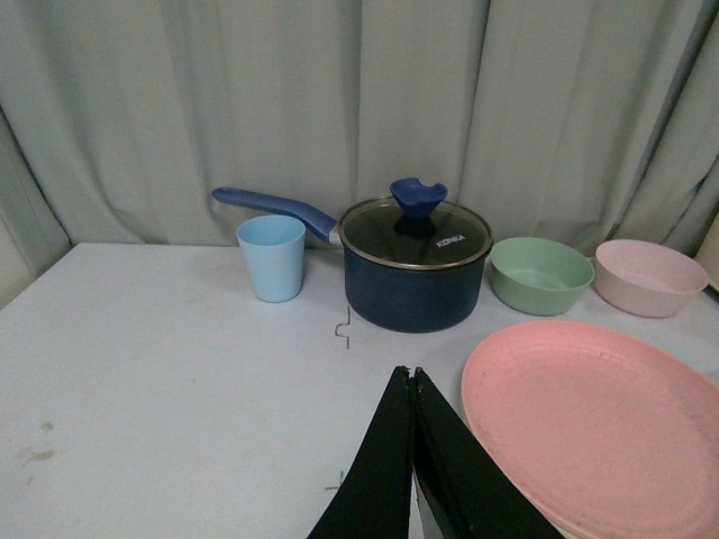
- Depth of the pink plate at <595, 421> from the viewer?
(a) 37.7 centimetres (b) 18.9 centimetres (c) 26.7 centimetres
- a
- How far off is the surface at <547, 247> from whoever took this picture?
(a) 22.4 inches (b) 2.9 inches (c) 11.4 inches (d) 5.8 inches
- a
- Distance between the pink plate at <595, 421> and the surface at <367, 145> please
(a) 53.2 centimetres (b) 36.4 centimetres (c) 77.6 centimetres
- b
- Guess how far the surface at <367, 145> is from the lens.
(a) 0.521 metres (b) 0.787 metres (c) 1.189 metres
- a
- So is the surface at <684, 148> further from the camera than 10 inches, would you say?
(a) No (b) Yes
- b
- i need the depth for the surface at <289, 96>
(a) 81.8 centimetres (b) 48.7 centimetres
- b
